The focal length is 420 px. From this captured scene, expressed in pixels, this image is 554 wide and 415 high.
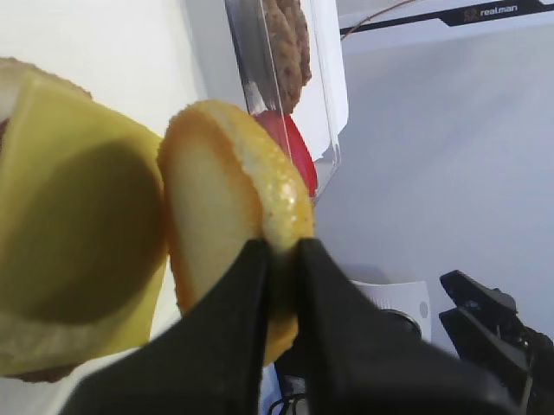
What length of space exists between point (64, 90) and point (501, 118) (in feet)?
5.262

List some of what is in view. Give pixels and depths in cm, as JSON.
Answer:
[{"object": "cheese", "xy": [69, 225], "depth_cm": 14.0}]

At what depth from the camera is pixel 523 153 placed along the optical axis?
4.955 ft

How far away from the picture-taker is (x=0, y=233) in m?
0.120

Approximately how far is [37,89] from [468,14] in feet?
3.286

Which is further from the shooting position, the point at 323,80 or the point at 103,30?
the point at 323,80

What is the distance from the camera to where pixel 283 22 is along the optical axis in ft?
0.897

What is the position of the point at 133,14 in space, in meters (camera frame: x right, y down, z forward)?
(-0.078, -0.093, 0.230)

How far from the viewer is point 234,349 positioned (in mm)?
64

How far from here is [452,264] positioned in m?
1.812

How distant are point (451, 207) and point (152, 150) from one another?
1.691m

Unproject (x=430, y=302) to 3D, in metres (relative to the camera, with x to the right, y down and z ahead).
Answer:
(0.692, 0.519, 1.934)

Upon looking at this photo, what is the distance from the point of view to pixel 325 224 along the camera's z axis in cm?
195.1

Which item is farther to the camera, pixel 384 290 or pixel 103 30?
pixel 384 290

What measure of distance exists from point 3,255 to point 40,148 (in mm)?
33

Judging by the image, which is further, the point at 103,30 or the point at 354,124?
the point at 354,124

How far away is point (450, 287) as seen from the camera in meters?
0.416

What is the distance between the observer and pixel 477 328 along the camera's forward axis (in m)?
0.367
